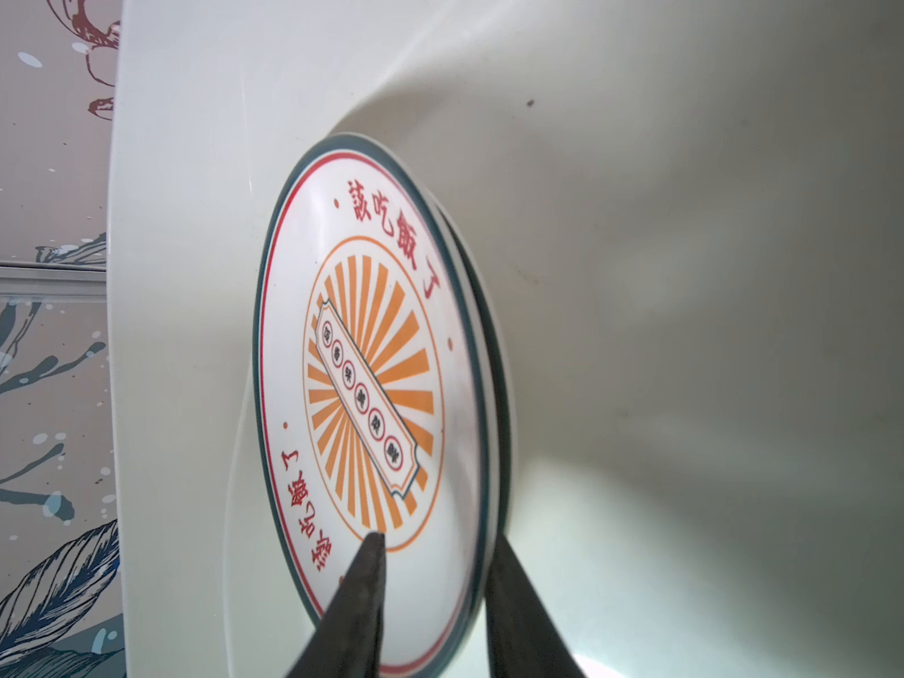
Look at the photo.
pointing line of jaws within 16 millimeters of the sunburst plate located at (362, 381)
No
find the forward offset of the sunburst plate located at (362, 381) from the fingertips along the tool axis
6.6 centimeters
